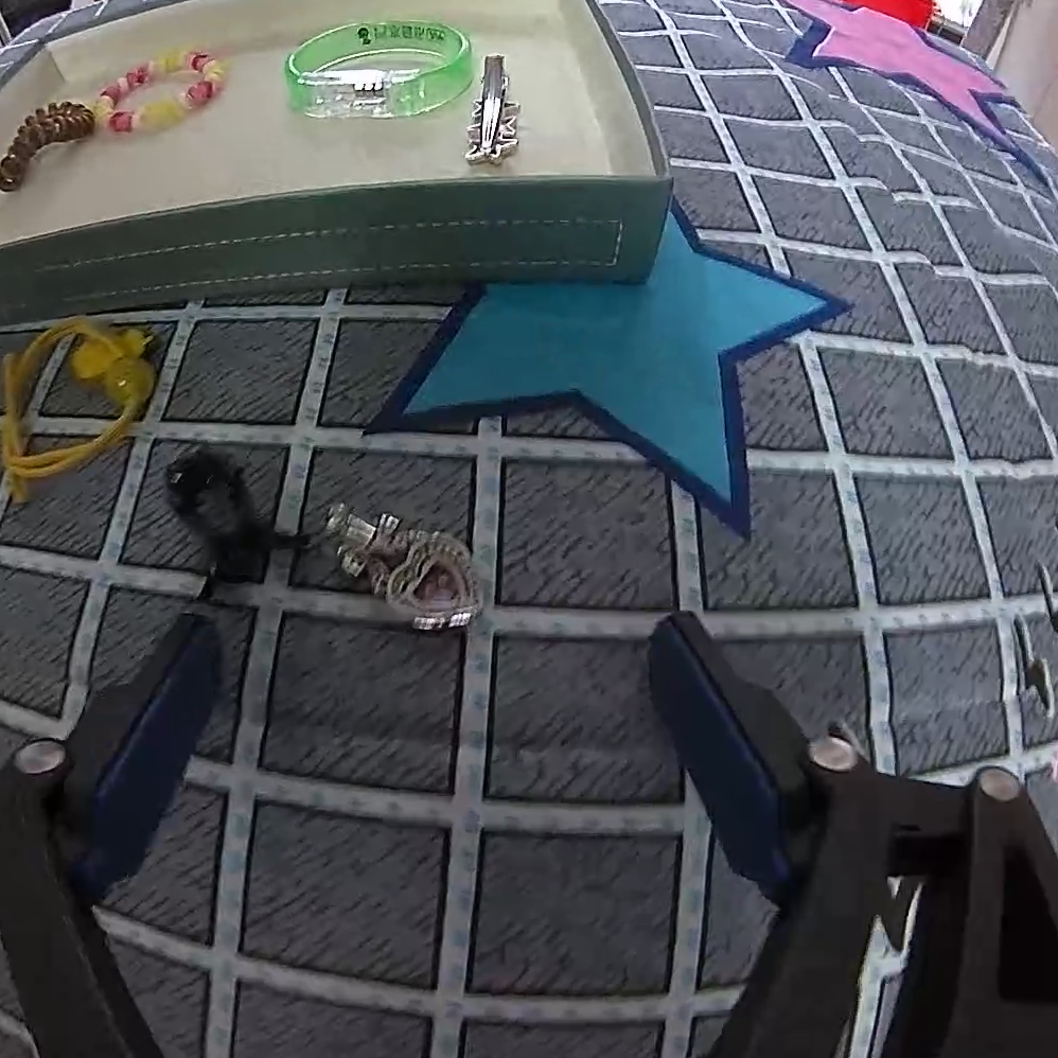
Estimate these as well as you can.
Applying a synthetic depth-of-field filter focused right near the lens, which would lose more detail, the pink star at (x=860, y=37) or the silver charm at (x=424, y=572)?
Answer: the pink star
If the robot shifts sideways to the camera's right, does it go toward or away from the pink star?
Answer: toward
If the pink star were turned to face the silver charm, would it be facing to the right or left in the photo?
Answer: left
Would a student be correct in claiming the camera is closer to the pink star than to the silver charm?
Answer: no
